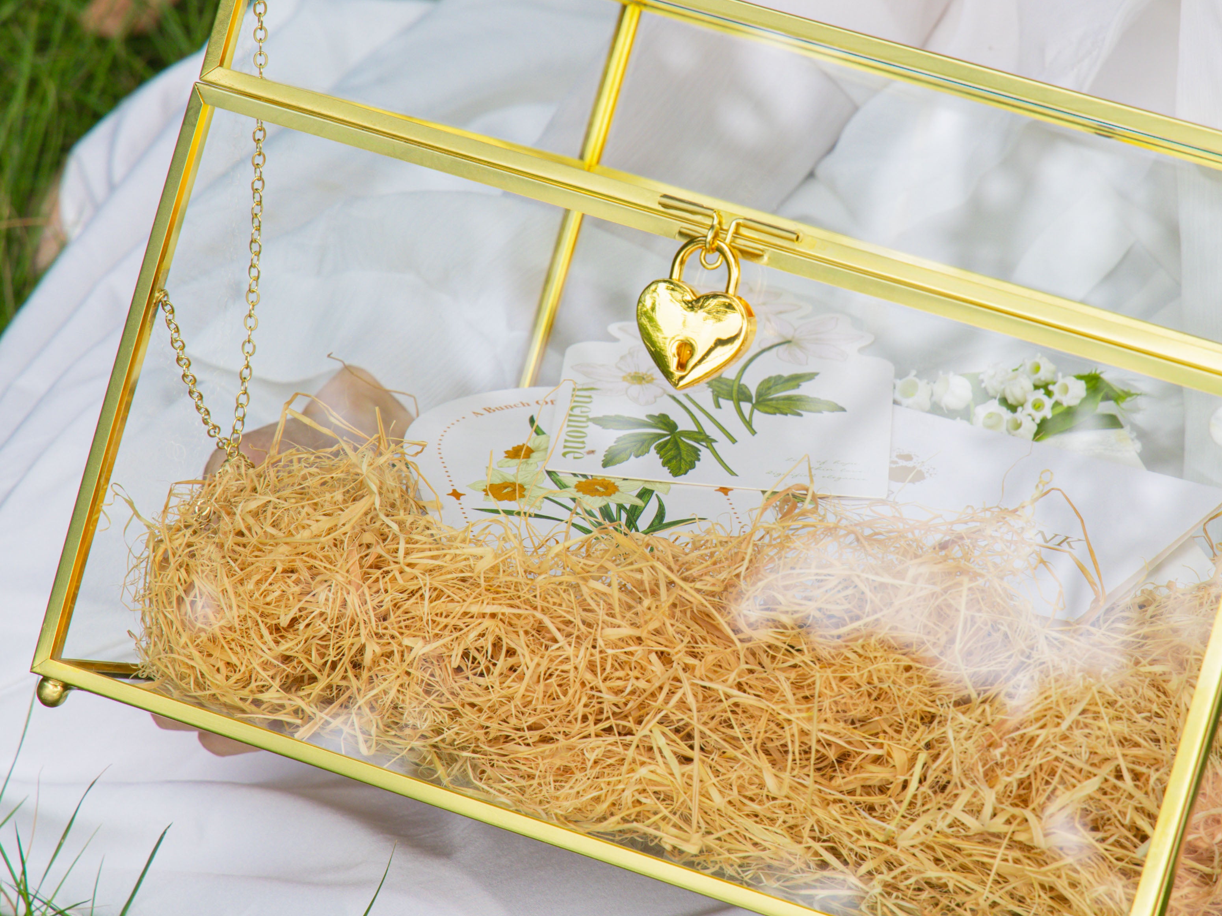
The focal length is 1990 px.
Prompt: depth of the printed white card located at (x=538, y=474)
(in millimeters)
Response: 600 mm

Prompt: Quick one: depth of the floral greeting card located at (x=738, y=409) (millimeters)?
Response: 590 mm

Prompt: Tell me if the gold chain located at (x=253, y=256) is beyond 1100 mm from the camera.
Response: no

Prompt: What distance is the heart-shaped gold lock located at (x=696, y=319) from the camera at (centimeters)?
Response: 58.3 cm

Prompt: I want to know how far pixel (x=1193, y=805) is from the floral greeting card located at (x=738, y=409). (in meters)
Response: 0.172 m

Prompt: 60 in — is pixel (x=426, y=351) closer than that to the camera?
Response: yes

